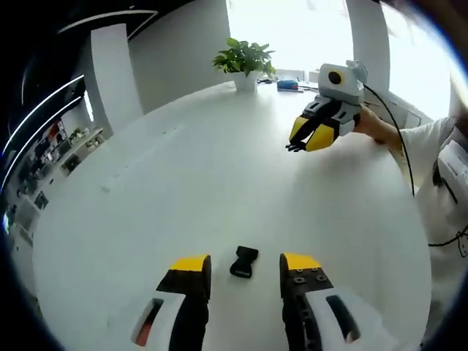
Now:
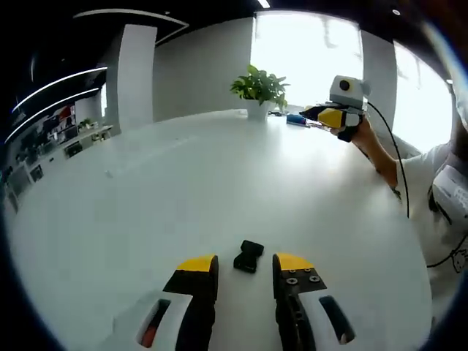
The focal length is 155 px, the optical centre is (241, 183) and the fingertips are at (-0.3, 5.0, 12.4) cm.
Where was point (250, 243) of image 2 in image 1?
[245, 249]
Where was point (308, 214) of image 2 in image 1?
[306, 203]
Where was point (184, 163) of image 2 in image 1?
[175, 160]
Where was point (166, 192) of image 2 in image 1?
[161, 198]
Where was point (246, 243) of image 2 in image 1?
[241, 248]
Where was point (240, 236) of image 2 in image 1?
[237, 240]
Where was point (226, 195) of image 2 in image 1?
[220, 191]
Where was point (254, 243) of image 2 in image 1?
[248, 248]
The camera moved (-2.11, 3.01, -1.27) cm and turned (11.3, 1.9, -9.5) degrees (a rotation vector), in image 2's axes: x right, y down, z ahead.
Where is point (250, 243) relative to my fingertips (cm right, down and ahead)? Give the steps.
Match in image 1: (245, 249)
Lens distortion: small
Corrected for the turn = (245, 249) rotated by (-11.3, -1.9, 9.5) degrees = (225, 288)
Parallax in y = 288 − 243 = 45 px
Pixels from centre = 288 − 183 = 105 px
Depth = (focal length × move down − pixels from centre × move ahead) / parallax = (155 × 3.01 − 105 × (-1.27)) / 45 = (466.55 − (-133.35)) / 45 = 599.9 / 45 = 13.3 cm
Right of the camera ≈ 0.8 cm
Down from the camera ≈ 5.4 cm
From the fingertips = (right, down, depth) − fingertips = (0.8, 5.4, 13.3) − (-0.3, 5.0, 12.4) = (1.1, 0.4, 0.9) cm
Between the fingers? maybe
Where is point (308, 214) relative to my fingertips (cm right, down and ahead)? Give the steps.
Match in image 1: (306, 203)
Lens distortion: small
Corrected for the turn = (306, 203) rotated by (-11.3, -1.9, 9.5) degrees = (296, 245)
Parallax in y = 245 − 214 = 31 px
Pixels from centre = 245 − 183 = 62 px
Depth = (focal length × move down − pixels from centre × move ahead) / parallax = (155 × 3.01 − 62 × (-1.27)) / 31 = (466.55 − (-78.74)) / 31 = 545.29 / 31 = 17.6 cm
Right of the camera ≈ 8.2 cm
Down from the camera ≈ 3.8 cm
From the fingertips = (right, down, depth) − fingertips = (8.2, 3.8, 17.6) − (-0.3, 5.0, 12.4) = (8.5, -1.2, 5.2) cm
Between the fingers? no
